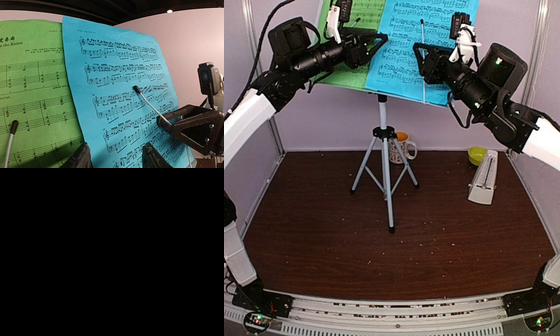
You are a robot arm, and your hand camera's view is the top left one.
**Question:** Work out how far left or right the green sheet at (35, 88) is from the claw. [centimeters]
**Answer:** left by 7.9 centimeters

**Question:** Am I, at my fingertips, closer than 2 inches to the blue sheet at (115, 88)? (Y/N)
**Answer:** N

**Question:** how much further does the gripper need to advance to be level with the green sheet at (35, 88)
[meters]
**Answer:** 0.025 meters

